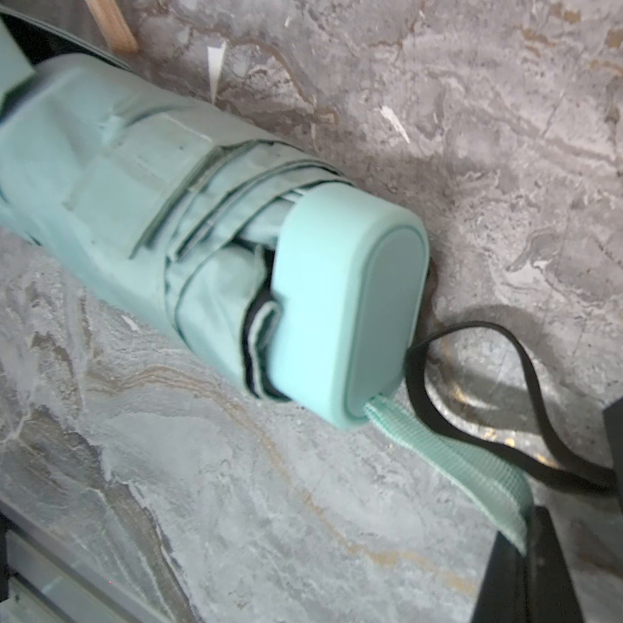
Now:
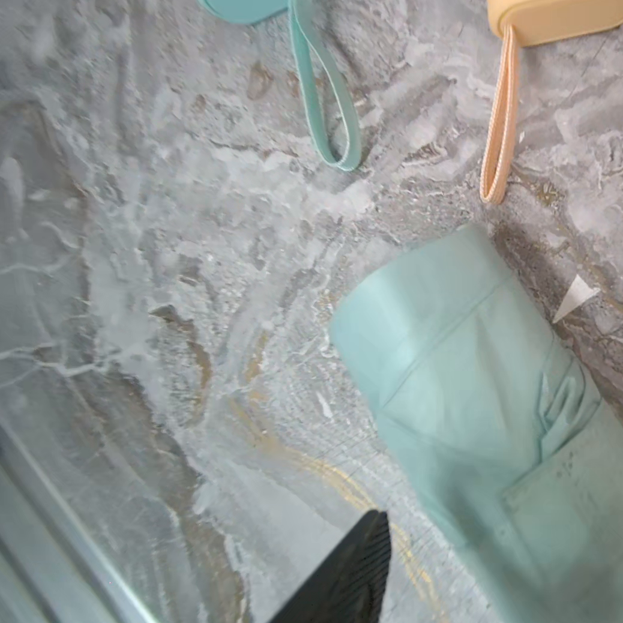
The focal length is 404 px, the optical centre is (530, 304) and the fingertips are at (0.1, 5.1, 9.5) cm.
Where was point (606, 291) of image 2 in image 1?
[230, 38]
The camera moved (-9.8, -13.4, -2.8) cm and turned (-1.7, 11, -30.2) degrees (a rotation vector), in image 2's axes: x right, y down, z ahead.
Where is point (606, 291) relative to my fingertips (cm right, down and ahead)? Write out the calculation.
Same point in image 1: (230, 38)
Lens distortion: small
Without the rotation = (230, 38) rotated by (1.7, -11, 30.2) degrees = (307, -176)
Shift in y = -176 − 291 = -467 px
Pixels from centre = -176 − 304 = -480 px
Depth = (focal length × move down − pixels from centre × move ahead) / shift = (404 × (-13.4) − (-480) × (-2.8)) / (-467) = (-5413.6 − 1344) / (-467) = -6757.6 / (-467) = 14.5 cm
Right of the camera = (x − centre x) × depth / focal length = (606 − 530) × 14.5 / 404 = 2.7 cm
Down from the camera = (y − centre y) × depth / focal length = (291 − 304) × 14.5 / 404 = -0.5 cm
Offset = (right, down, depth) − fingertips = (2.7, -0.5, 14.5) − (0.1, 5.1, 9.5) = (2.6, -5.6, 5.0) cm
Between the fingers? no
